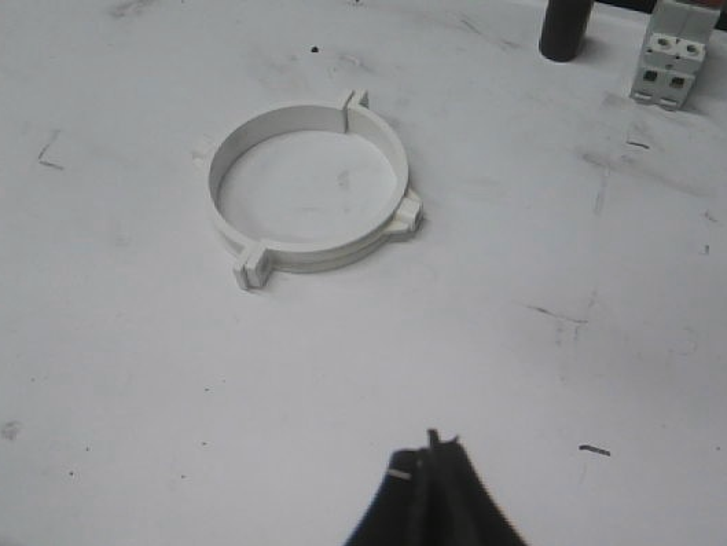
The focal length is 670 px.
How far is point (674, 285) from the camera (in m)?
0.392
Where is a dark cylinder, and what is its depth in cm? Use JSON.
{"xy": [565, 24], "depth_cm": 45.7}
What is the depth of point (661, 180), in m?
0.431
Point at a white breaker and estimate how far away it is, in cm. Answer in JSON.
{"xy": [680, 24], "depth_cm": 42.5}
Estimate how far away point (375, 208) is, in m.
0.416
